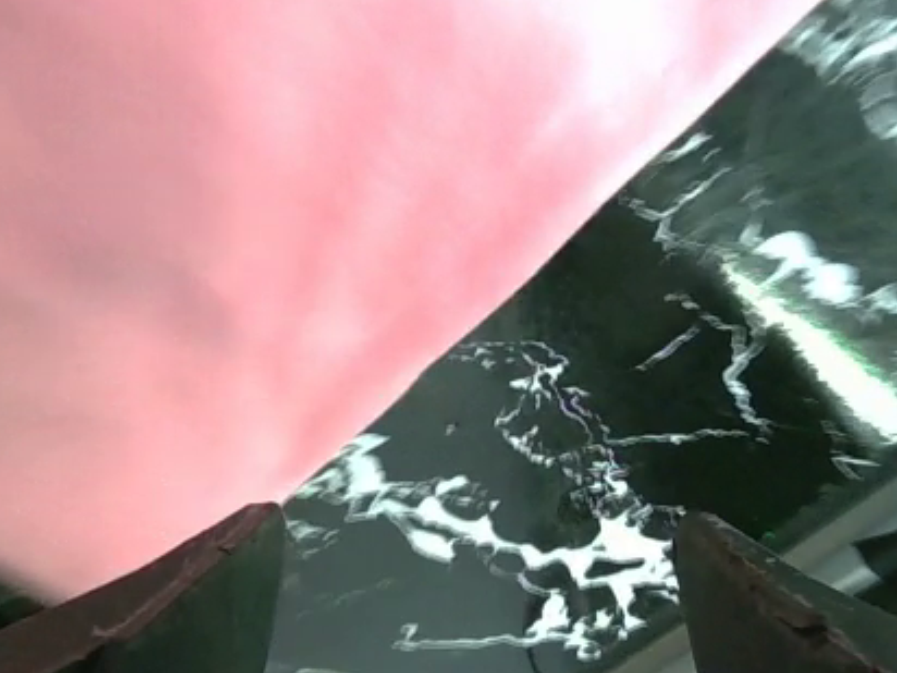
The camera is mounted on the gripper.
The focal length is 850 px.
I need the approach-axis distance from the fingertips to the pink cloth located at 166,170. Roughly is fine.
The pink cloth located at 166,170 is 4 centimeters ahead.
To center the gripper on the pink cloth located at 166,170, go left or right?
My answer: left.
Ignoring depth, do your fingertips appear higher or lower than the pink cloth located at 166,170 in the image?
The fingertips are lower in the image.
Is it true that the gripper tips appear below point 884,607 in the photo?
No.
